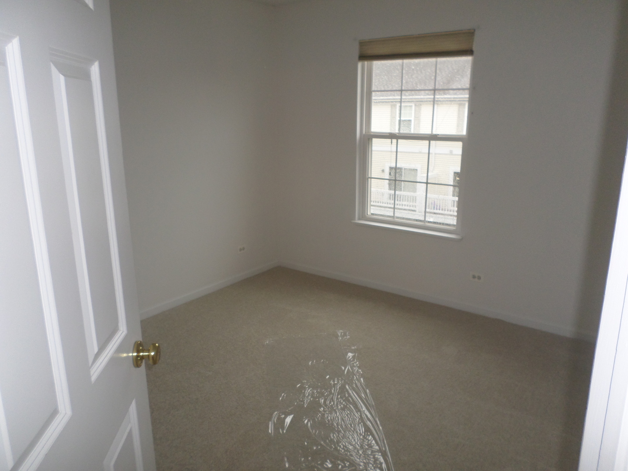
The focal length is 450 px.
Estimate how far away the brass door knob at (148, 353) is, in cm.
114.9
